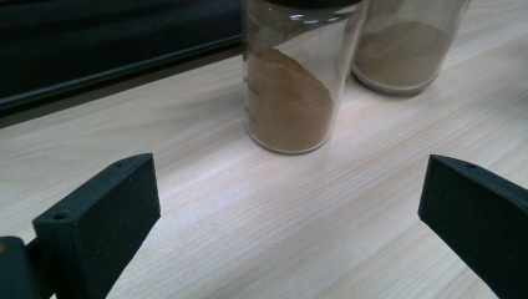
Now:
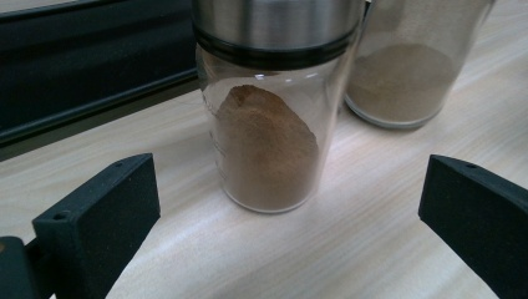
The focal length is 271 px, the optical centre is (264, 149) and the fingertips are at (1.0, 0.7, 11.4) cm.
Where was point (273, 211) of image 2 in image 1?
[293, 151]
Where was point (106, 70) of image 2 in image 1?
[138, 41]
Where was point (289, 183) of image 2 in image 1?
[307, 127]
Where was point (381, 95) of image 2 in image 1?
[385, 61]
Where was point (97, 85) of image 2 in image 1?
[131, 52]
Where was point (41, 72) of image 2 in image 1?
[79, 40]
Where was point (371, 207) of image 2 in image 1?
[376, 152]
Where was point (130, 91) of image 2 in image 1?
[159, 58]
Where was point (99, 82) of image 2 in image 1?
[132, 50]
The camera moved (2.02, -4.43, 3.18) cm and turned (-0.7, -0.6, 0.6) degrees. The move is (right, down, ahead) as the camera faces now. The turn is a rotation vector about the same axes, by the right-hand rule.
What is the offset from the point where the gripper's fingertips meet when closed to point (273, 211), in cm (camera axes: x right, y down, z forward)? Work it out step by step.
In image 1: (293, 151)
Lens distortion: small
With the camera's turn undone = (293, 151) rotated by (0.7, 0.6, -0.6) degrees = (296, 147)
Parallax in y = 147 - 211 = -64 px
Pixels from centre = 147 - 149 = -2 px
Depth = (focal length · move down - pixels from centre · move ahead) / parallax = (271 · (-4.43) - (-2) · 3.18) / (-64) = (-1200.53 - (-6.36)) / (-64) = -1194.17 / (-64) = 18.7 cm
Right of the camera = (x - centre x) · depth / focal length = (273 - 264) · 18.7 / 271 = 0.6 cm
Down from the camera = (y - centre y) · depth / focal length = (211 - 149) · 18.7 / 271 = 4.3 cm
Offset = (right, down, depth) - fingertips = (0.6, 4.3, 18.7) - (1.0, 0.7, 11.4) = (-0.4, 3.6, 7.3) cm
Would closing now pinch that exact spot? no
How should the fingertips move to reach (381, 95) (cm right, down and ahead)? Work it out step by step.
In image 1: (385, 61)
Lens distortion: small
With the camera's turn undone = (385, 61) rotated by (0.7, 0.6, -0.6) degrees = (388, 56)
Parallax in y = 56 - 95 = -39 px
Pixels from centre = 56 - 149 = -93 px
Depth = (focal length · move down - pixels from centre · move ahead) / parallax = (271 · (-4.43) - (-93) · 3.18) / (-39) = (-1200.53 - (-295.74)) / (-39) = -904.79 / (-39) = 23.2 cm
Right of the camera = (x - centre x) · depth / focal length = (381 - 264) · 23.2 / 271 = 10.0 cm
Down from the camera = (y - centre y) · depth / focal length = (95 - 149) · 23.2 / 271 = -4.6 cm
Offset = (right, down, depth) - fingertips = (10.0, -4.6, 23.2) - (1.0, 0.7, 11.4) = (9.0, -5.3, 11.8) cm
Would closing now pinch that exact spot? no
